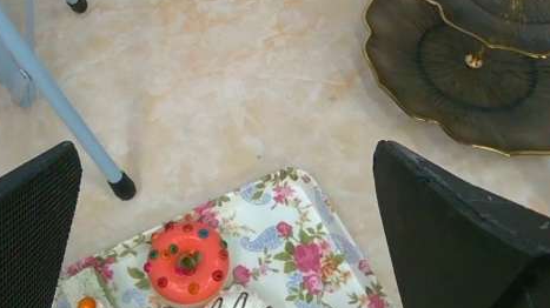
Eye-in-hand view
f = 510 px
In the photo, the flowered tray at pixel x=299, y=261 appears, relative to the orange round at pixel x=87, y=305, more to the right.
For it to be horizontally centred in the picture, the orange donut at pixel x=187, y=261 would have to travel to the right.
